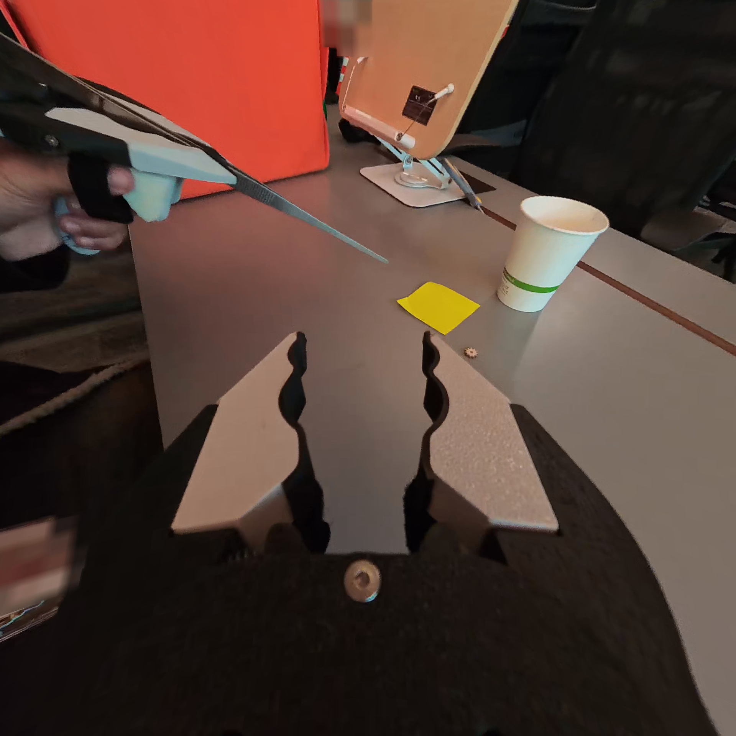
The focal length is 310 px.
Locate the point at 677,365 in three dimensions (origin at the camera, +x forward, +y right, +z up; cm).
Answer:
(34.1, 34.2, 0.2)

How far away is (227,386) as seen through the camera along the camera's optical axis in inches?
11.78

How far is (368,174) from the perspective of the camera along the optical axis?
0.682 m

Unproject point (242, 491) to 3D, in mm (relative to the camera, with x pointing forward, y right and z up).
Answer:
(67, -27, -27)

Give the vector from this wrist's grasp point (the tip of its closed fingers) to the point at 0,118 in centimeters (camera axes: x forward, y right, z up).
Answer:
(1.5, -19.8, 12.0)

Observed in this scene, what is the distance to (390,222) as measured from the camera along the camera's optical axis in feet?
1.783

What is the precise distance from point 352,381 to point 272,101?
1.833 ft

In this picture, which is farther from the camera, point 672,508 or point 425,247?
point 425,247

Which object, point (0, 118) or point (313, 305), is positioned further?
point (313, 305)

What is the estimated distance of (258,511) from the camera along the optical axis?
0.210 ft

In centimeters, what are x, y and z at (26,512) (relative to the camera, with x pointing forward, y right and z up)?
(23.0, -25.4, -10.8)

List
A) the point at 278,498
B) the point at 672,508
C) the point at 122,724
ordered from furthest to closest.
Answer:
the point at 672,508 → the point at 278,498 → the point at 122,724

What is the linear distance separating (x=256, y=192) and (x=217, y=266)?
0.742ft

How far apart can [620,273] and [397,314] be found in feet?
1.186

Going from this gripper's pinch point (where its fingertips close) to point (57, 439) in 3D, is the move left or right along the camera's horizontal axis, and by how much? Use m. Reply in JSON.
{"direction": "left", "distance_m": 0.275}

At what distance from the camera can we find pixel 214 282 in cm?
40.6

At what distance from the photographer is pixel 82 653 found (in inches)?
1.78

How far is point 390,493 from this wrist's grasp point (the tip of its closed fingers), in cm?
14.3

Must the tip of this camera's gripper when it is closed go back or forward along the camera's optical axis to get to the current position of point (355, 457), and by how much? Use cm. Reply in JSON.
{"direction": "forward", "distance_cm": 10.4}

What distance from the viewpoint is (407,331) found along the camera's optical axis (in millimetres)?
361

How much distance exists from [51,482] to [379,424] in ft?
0.892

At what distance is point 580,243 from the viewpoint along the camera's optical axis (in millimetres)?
312

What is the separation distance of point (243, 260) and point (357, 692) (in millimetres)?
486

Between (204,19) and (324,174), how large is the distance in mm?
294

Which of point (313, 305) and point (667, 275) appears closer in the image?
point (313, 305)

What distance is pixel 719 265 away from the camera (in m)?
1.775

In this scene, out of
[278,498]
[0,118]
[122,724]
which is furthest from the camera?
[0,118]
